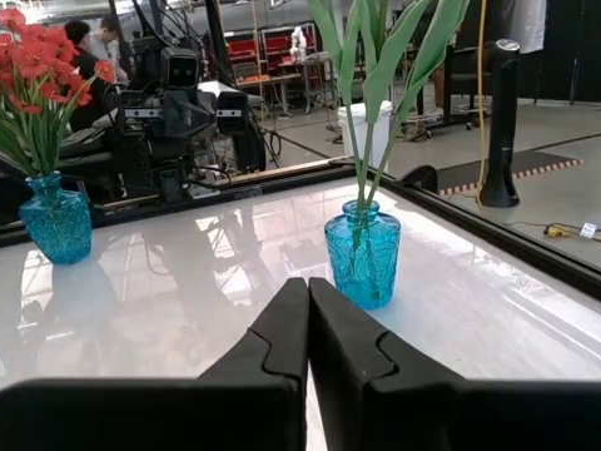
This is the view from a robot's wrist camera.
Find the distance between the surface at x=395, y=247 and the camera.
Close to 37.6cm.
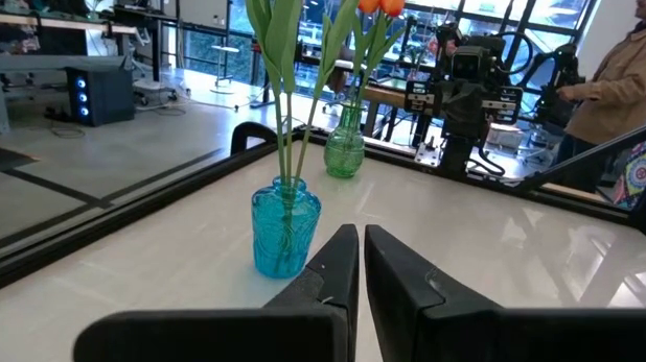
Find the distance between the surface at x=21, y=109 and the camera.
Close to 319.0cm.
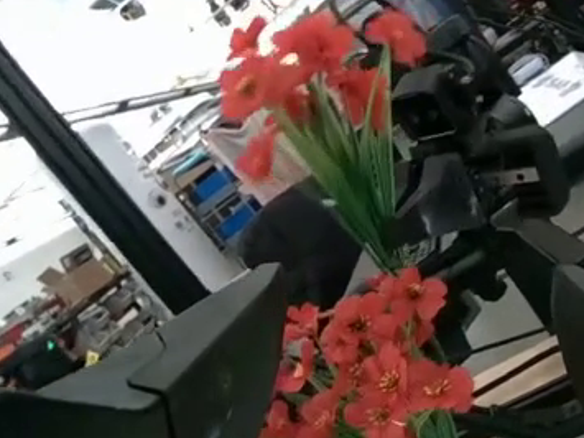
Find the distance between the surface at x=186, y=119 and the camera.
Close to 456.0cm.
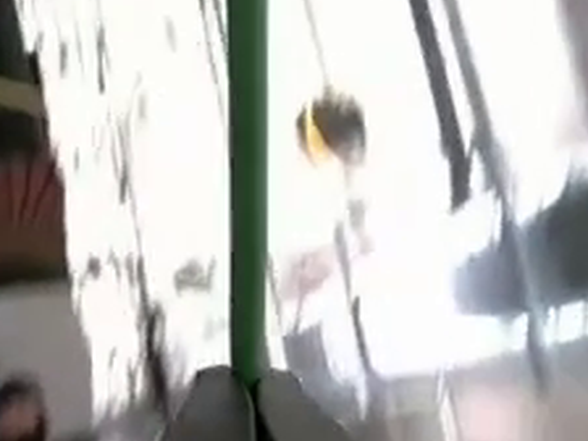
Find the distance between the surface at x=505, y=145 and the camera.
Close to 323.0cm.
